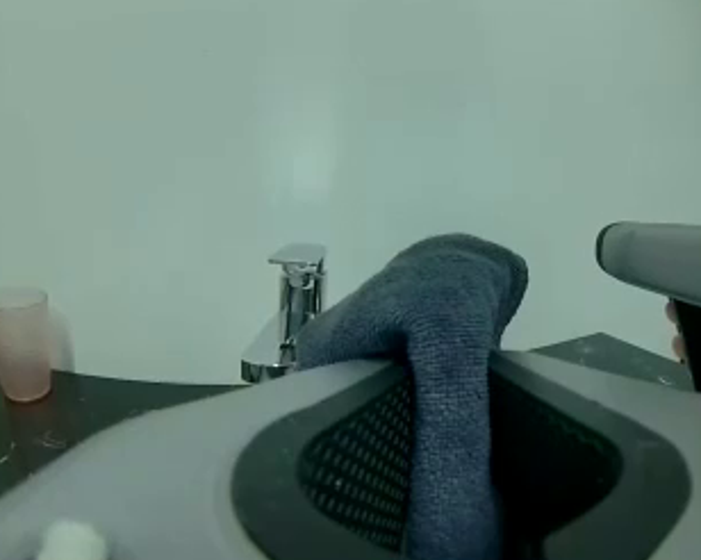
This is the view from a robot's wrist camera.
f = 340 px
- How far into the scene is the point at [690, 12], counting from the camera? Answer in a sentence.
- Along the camera's viewing axis, the point at [690, 12] is 0.432 m out.
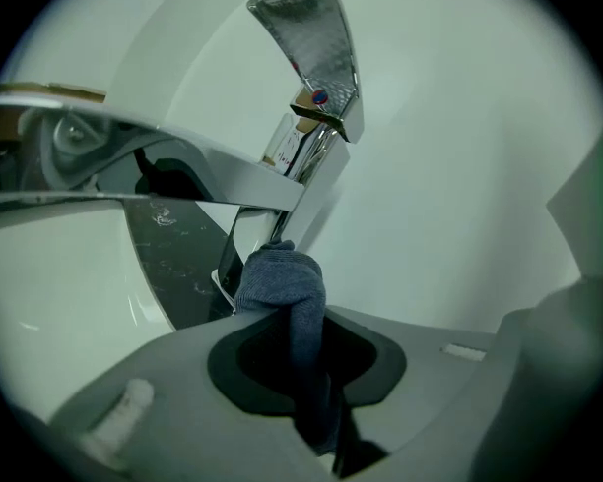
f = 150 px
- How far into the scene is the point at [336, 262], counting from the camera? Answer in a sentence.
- Along the camera's viewing axis, the point at [336, 262] is 0.163 m out.
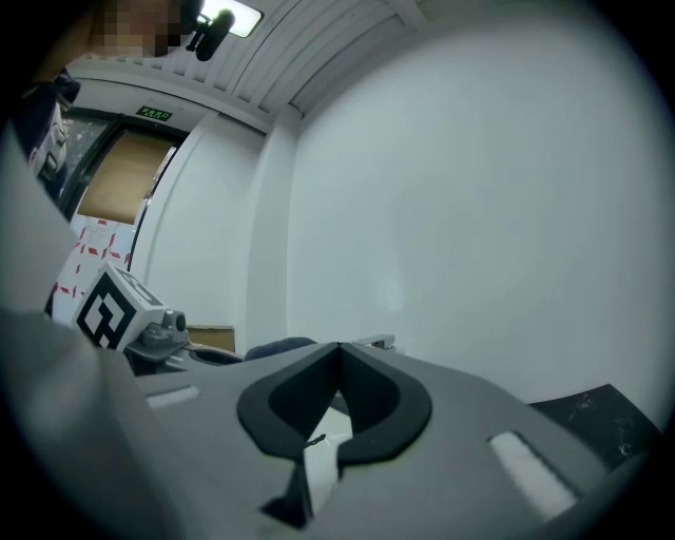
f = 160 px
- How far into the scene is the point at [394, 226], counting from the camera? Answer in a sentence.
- Along the camera's viewing axis, the point at [394, 226] is 0.422 m out.
